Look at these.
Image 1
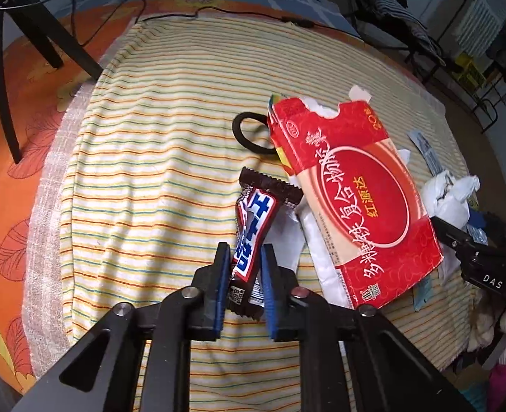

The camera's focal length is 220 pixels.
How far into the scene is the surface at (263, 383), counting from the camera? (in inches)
~4.4 inches.
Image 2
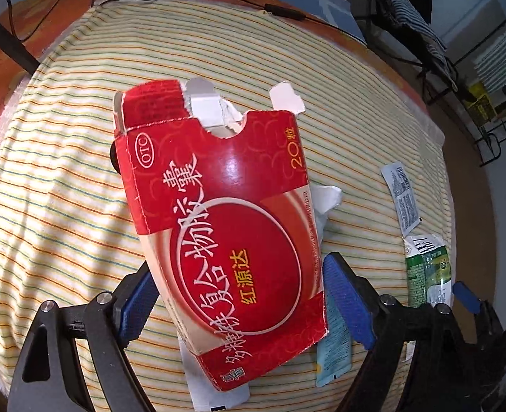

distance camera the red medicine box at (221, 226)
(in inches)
~3.3 inches.
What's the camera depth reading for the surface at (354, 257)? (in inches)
~6.7 inches.
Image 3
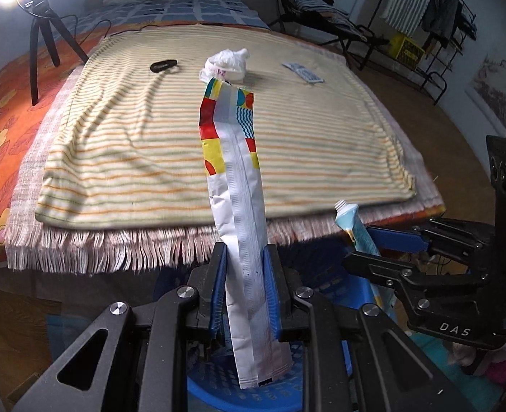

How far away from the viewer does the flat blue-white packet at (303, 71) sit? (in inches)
~14.0 inches.
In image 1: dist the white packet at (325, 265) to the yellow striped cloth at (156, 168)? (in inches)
~5.2 inches.
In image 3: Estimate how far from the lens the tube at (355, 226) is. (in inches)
~5.8 inches.
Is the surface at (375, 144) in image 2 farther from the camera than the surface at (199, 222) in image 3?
Yep.
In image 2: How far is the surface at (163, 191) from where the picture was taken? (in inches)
~2.8 inches.
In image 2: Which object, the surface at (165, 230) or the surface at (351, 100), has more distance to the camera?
The surface at (351, 100).
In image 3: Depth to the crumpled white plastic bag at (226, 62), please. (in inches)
~10.2 inches.
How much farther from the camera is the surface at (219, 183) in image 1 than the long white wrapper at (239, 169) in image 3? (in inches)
0.8 inches.
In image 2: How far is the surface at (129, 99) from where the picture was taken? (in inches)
~2.5 inches.
